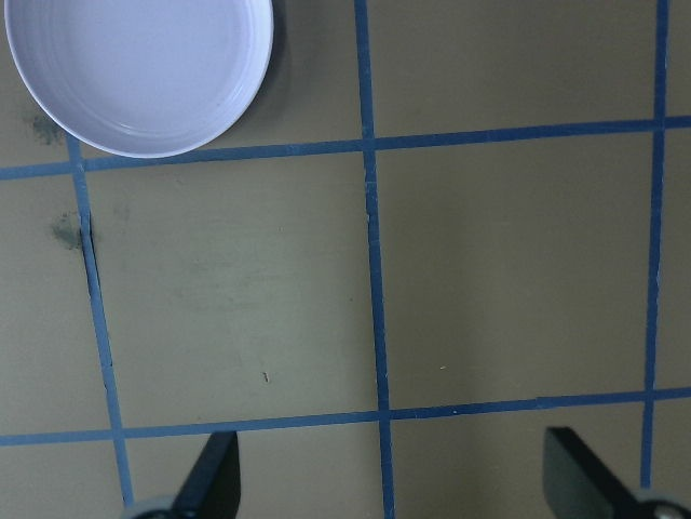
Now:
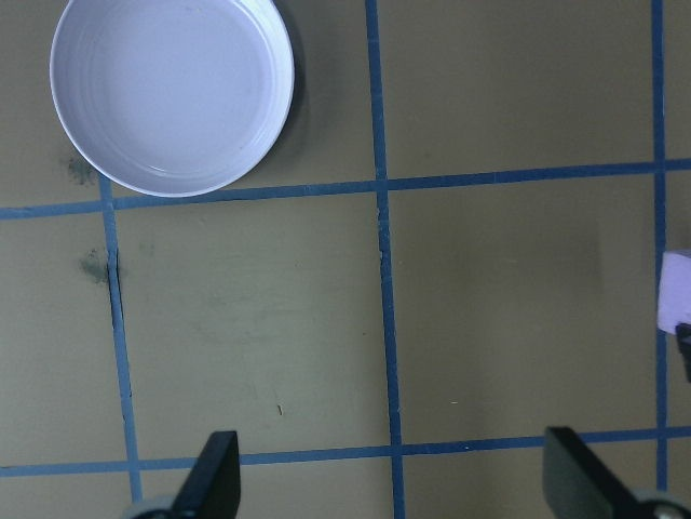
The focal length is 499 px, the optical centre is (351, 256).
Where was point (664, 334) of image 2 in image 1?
[656, 297]
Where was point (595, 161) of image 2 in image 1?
[593, 119]
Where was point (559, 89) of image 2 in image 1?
[558, 40]
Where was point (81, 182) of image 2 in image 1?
[48, 141]
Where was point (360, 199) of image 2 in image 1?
[346, 159]
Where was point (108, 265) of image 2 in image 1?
[81, 230]
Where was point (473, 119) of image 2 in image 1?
[466, 73]
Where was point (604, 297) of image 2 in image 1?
[596, 261]
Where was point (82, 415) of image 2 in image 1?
[62, 385]
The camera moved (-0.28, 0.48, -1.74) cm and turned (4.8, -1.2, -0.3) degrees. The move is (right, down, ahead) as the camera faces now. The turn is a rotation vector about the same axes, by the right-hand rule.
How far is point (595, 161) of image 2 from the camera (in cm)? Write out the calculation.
In image 1: (593, 119)
Lens distortion: small
Corrected for the turn = (593, 119) rotated by (-4.8, 1.2, 0.3) degrees = (602, 163)
Shift in x = 602 - 595 = 7 px, too small to triangulate
Depth by eye ≈ 43.1 cm
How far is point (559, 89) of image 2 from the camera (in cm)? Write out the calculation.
In image 1: (558, 40)
Lens distortion: small
Corrected for the turn = (558, 40) rotated by (-4.8, 1.2, 0.3) degrees = (565, 87)
Shift in x = 565 - 559 = 6 px, too small to triangulate
Depth by eye ≈ 42.6 cm
